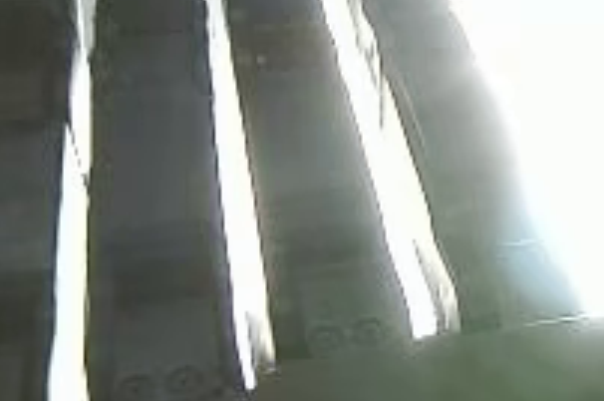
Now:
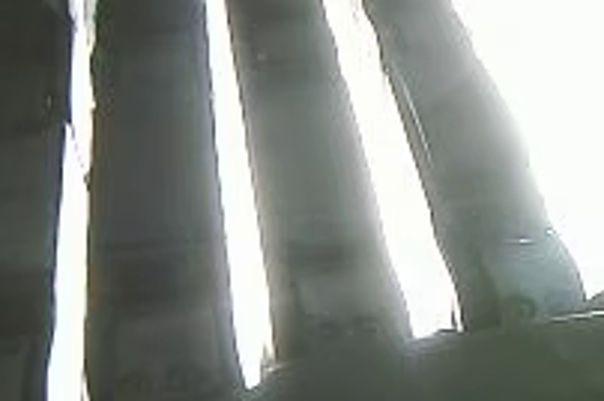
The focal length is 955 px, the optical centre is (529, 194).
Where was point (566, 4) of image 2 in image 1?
out of view
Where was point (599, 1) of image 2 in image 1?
out of view
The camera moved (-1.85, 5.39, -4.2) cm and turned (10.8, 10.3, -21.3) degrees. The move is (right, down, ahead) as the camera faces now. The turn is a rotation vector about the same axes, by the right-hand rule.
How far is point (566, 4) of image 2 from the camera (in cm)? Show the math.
In image 1: out of view, so can't triangulate
Depth by eye ~ 56.9 cm
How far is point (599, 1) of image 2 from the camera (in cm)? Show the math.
In image 1: out of view, so can't triangulate
Depth by eye ~ 58.8 cm
